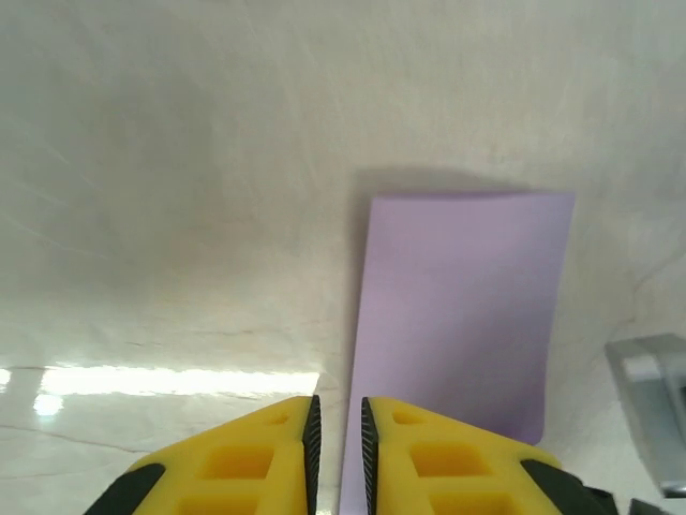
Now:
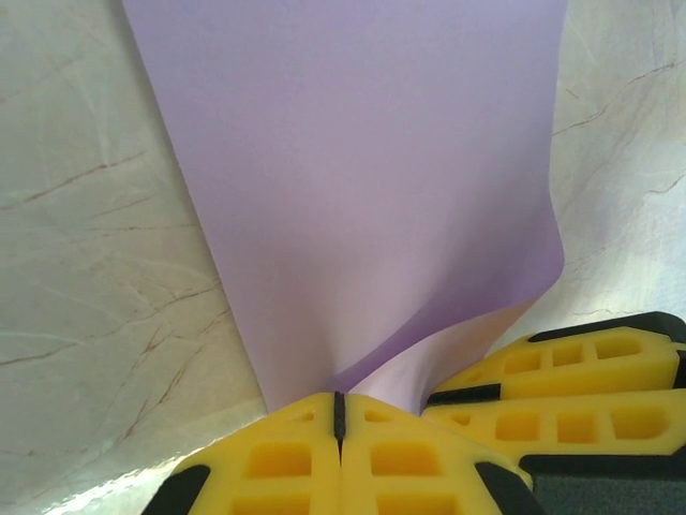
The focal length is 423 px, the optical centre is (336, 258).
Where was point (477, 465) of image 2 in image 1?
on the gripper
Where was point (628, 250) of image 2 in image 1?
[597, 439]
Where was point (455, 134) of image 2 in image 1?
[483, 337]
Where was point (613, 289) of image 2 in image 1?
[582, 466]
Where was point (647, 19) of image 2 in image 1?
[613, 294]
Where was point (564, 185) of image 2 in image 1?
[548, 380]
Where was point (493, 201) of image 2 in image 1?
[499, 379]
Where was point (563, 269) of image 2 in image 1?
[541, 438]
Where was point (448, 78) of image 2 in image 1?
[485, 309]
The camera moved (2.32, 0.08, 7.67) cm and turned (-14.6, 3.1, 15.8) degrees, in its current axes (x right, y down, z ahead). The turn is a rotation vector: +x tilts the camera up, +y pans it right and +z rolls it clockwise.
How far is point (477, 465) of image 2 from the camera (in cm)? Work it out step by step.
Same point in image 1: it moves with the camera, so can't triangulate
Estimated depth ≈ 6.3 cm
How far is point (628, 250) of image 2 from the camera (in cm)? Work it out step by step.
Same point in image 1: (597, 439)
Lens distortion: small
With the camera's turn undone = (597, 439) rotated by (14.6, -3.1, -15.8) degrees = (576, 253)
Parallax in x = 576 - 628 = -52 px
Pixels from centre = 576 - 336 = 240 px
Depth = (focal length · move right - pixels from centre · move ahead) / parallax = (423 · 2.32 - 240 · 7.67) / (-52) = (981.36 - 1840.8) / (-52) = -859.44 / (-52) = 16.5 cm
